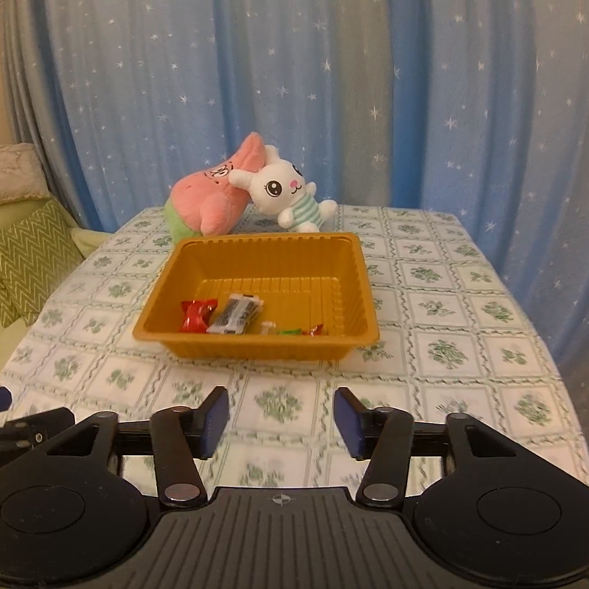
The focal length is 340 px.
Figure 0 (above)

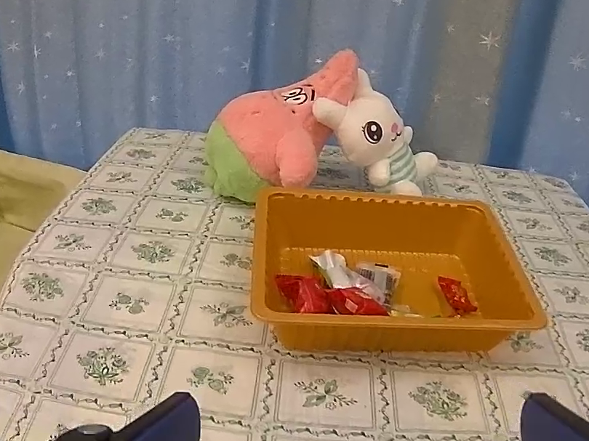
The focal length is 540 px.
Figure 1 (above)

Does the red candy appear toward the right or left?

Right.

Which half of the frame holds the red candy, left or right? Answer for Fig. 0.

Left.

